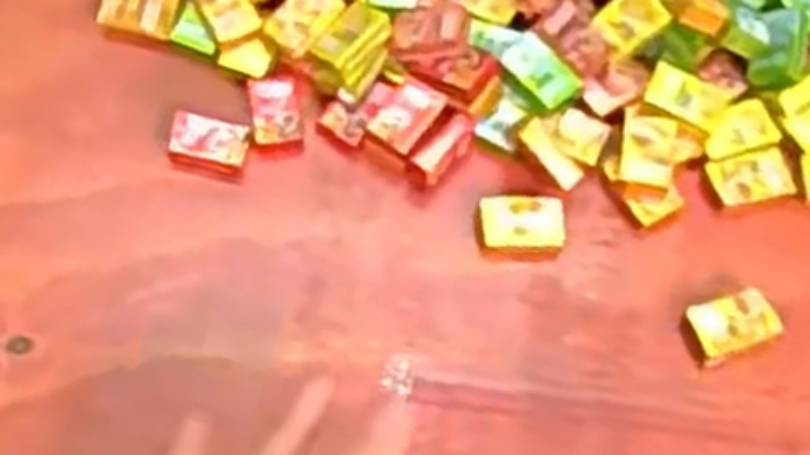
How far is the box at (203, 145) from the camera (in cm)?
43.8
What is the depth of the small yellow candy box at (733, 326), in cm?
41.2
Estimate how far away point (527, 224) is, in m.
0.42
